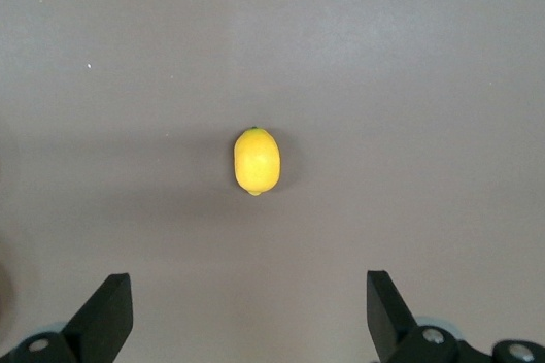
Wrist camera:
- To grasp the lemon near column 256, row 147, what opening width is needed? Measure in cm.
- Approximately 5.8cm.
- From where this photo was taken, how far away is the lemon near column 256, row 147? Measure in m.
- The camera is 0.513m from the lemon near column 256, row 147.
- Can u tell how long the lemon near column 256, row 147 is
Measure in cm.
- 9.1cm, roughly.
